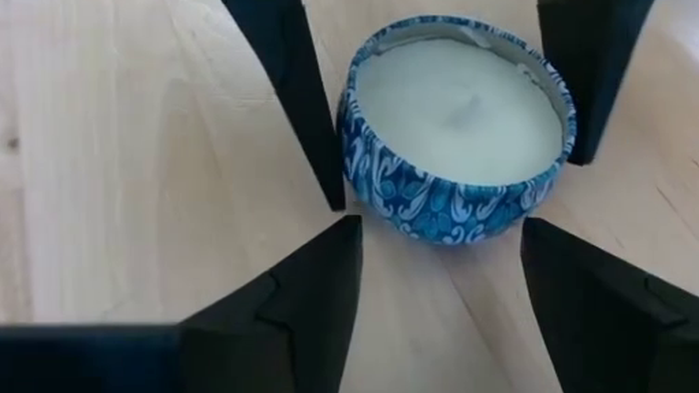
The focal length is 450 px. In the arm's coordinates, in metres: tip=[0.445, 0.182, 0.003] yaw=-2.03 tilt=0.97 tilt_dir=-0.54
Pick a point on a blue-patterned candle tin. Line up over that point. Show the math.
Blue-patterned candle tin: pixel (452, 212)
Going straight down, the gripper lands at: (449, 237)
Gap right in the picture ≈ -0.002 m
Gap up in the picture ≈ 0.001 m
Picture right, in the arm's axes = (cos(yaw), sin(yaw)) = (cos(-2.03), sin(-2.03)) = (-0.443, -0.896)
Picture up, in the arm's axes = (-sin(yaw), cos(yaw)) = (0.896, -0.443)
Move = gap right × picture right + gap up × picture up = -0.002 × (-0.443, -0.896) + 0.001 × (0.896, -0.443) = (0.002, 0.001) m
New position = tip + move = (0.445, 0.182) + (0.002, 0.001) = (0.447, 0.183) m
Length of the move = √(0.002² + 0.001²) = 0.002 m
Lined up already (within 0.02 m)? 0.002 < 0.02, so yes
